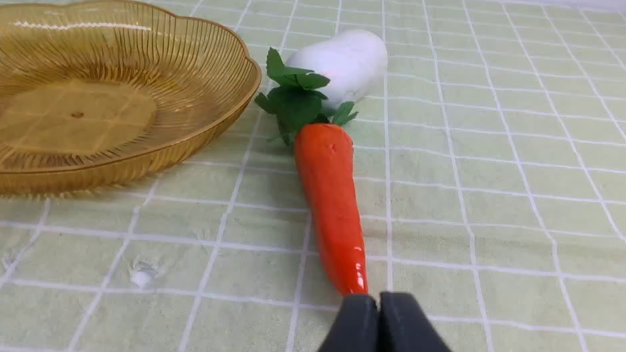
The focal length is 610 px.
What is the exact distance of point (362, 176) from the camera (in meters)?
0.406

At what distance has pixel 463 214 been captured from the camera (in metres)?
0.377

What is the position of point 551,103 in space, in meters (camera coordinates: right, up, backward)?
(0.208, 0.063, -0.517)

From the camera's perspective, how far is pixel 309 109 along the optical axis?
404 mm

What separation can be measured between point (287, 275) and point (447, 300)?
0.086 metres

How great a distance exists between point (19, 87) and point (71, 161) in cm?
10.7

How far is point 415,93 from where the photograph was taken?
0.515 m

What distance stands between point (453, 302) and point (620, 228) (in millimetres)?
143

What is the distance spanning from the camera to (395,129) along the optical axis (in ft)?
1.508

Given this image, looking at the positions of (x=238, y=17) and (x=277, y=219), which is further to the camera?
(x=238, y=17)

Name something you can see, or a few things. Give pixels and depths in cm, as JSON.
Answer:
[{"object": "amber plate", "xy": [72, 96], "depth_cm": 46.3}]

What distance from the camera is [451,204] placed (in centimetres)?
38.6

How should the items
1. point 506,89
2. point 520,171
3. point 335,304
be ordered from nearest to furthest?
point 335,304
point 520,171
point 506,89

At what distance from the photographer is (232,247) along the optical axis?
339 millimetres

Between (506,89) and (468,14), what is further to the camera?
(468,14)

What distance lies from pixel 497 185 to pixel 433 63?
198mm

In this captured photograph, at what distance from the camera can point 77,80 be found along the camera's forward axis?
48.3 centimetres

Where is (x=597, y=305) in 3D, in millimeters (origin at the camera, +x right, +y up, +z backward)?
(154, -70, -319)
